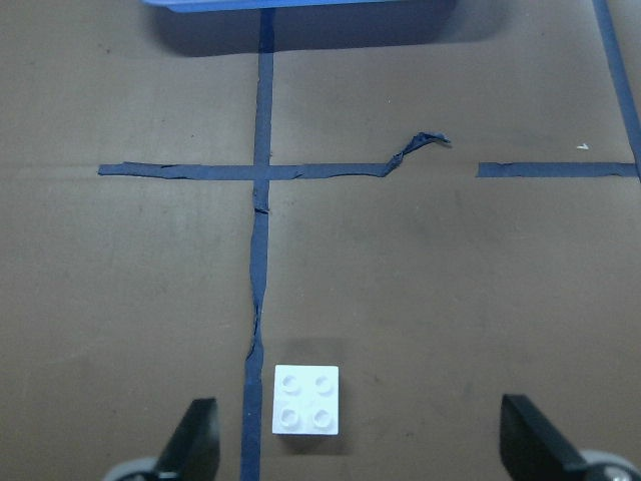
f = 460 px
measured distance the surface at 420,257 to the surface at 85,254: 19.6 cm
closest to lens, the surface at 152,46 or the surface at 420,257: the surface at 420,257
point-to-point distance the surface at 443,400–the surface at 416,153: 14.7 cm
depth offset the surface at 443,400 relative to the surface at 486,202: -3.7 cm
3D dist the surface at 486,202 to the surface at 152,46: 24.8 cm
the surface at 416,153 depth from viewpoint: 29.3 cm
